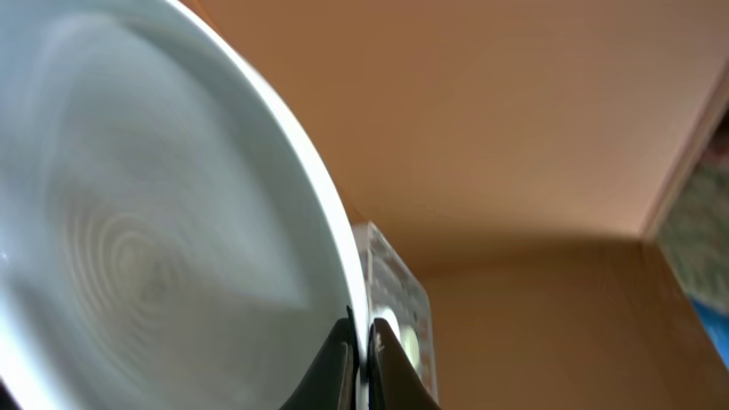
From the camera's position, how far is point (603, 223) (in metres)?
1.047

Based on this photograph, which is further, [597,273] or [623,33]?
[597,273]

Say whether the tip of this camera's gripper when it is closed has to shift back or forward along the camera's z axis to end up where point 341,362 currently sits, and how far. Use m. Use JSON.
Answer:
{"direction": "back", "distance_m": 0.026}

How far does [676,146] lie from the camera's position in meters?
0.785

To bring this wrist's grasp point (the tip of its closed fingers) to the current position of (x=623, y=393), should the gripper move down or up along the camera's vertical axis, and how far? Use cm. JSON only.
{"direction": "down", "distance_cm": 45.0}

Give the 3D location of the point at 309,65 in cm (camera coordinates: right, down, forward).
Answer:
(-9.5, -23.9, 62.6)

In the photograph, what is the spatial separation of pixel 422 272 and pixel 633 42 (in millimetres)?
910

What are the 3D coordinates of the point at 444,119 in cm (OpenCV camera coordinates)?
(15.5, -17.0, 72.1)

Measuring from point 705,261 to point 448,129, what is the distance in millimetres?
900

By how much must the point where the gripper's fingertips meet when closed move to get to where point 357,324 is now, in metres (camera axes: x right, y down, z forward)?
(-0.001, -0.006, -0.008)

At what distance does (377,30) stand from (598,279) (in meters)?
0.993

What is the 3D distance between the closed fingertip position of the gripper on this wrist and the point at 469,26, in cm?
58.5

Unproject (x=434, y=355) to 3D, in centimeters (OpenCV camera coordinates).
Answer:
(20.2, 43.8, 107.9)

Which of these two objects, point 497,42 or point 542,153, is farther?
point 542,153

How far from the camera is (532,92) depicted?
666 mm

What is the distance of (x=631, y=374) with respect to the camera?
95.7 centimetres

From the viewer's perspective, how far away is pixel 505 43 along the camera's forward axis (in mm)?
587

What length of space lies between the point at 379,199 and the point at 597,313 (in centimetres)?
71.9

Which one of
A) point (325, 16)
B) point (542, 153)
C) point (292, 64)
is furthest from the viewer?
point (542, 153)

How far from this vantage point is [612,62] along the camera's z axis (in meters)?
0.613

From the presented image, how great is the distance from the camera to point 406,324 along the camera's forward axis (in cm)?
91.0

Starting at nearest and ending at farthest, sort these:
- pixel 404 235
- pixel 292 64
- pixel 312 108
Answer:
pixel 292 64, pixel 312 108, pixel 404 235

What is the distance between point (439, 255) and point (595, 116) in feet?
2.055

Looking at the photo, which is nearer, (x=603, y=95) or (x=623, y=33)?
(x=623, y=33)

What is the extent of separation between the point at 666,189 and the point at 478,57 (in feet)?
2.176

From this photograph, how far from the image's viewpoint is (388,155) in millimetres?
811

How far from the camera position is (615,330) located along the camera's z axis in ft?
3.342
